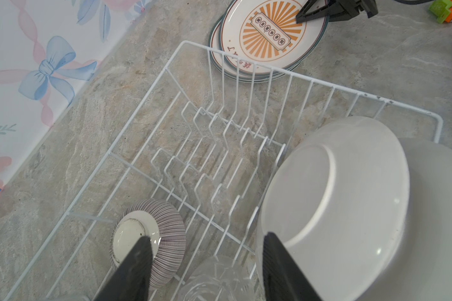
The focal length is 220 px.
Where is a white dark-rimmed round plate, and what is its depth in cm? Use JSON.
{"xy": [262, 34], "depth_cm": 42.9}
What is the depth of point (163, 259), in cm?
27.2
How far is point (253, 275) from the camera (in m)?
0.293
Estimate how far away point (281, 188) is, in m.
0.252
